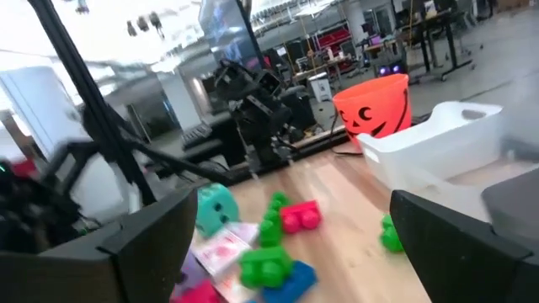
1. Does the hand have to go higher or lower in its camera image to point at the blue brick at (283, 291)? Tell me briefly.
Down in the wrist-cam view.
2. Please report the left/right offset of the teal die from the gripper. Answer in a sentence.
That's 11 centimeters to the left.
3. Tell me whether the jaws would still fall short of the teal die once pushed 81 centimeters along their axis.
no
4. Up or down, in the image from the gripper's camera, to point the fingers at the teal die? Tell me briefly.
Down, toward the teal die.
5. How far is the blue brick at (283, 291) in front of your fingers, counting only the gripper's forward direction? Tell me briefly.
Approximately 14 centimeters.
